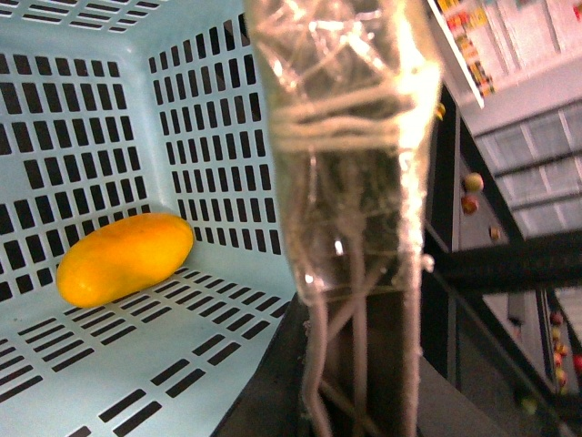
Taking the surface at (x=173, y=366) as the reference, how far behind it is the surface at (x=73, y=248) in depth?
2.0 inches
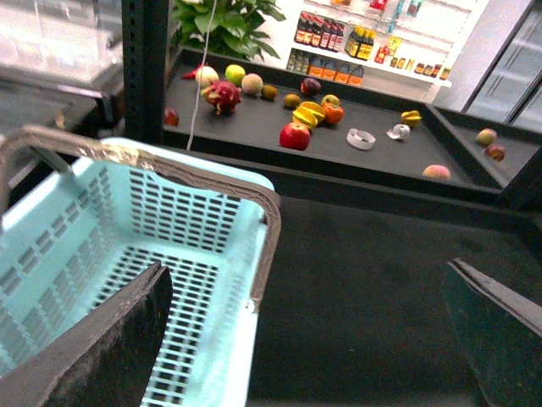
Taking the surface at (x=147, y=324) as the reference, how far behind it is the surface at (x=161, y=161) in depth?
9.4 inches
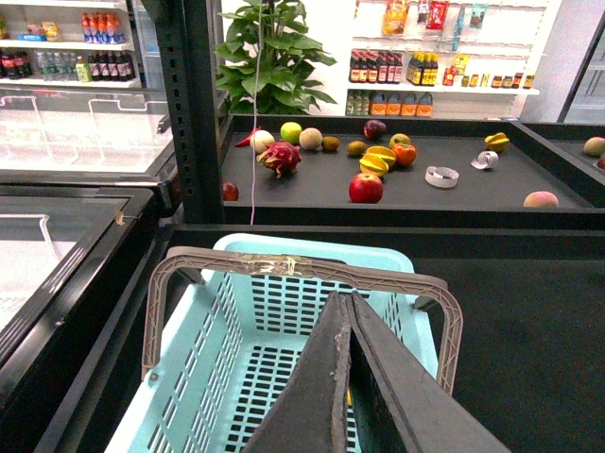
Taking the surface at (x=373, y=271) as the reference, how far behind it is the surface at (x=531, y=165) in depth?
42.0 inches
